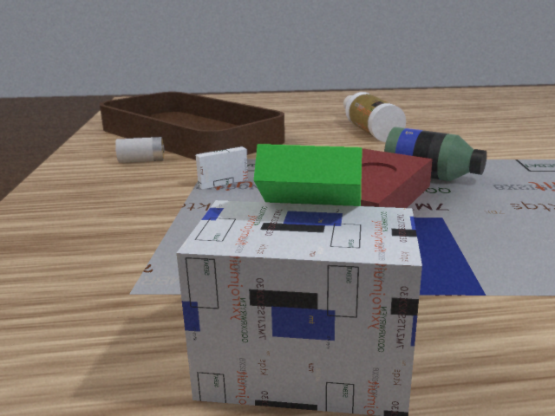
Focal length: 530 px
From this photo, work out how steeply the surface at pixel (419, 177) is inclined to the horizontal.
89 deg

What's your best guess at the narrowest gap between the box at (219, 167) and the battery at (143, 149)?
11.8 cm

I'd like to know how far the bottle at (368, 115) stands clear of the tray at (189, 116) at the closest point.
12.5 cm

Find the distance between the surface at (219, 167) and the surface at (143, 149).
14.8 cm

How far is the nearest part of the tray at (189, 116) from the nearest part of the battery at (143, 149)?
1.8 cm

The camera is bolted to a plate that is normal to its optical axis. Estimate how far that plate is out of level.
67 deg

